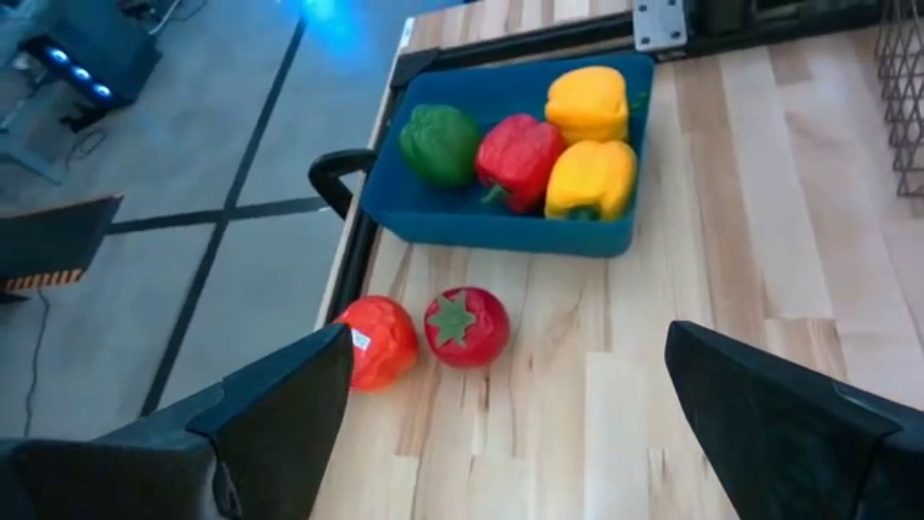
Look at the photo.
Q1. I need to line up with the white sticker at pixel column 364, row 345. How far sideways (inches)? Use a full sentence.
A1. The lateral move that lines the hand up with the white sticker at pixel column 364, row 345 is 3.7 inches left.

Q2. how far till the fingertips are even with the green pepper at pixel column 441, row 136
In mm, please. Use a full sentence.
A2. Moving straight along its axis, the tool tip reaches the level of the green pepper at pixel column 441, row 136 after 365 millimetres.

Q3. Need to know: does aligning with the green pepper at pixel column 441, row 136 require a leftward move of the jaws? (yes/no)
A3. yes

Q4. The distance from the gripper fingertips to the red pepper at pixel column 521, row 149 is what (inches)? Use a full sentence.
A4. The gap from the gripper tips to the red pepper at pixel column 521, row 149 is around 12.9 inches.

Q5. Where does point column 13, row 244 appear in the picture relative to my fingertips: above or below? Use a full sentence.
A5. Point column 13, row 244 appears above the fingertips in the picture.

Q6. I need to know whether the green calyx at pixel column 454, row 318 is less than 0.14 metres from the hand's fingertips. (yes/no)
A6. no

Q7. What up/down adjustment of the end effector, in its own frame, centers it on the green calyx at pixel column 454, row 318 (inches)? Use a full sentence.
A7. For the arm to point straight at the green calyx at pixel column 454, row 318, its up/down shift in the gripper's own frame is 4.2 inches down.

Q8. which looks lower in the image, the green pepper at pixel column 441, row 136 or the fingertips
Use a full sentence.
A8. The fingertips are lower in the image.

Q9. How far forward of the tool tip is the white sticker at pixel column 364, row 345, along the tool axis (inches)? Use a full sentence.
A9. Along the tool axis, the white sticker at pixel column 364, row 345 sits beyond the tool tip by 9.3 inches.

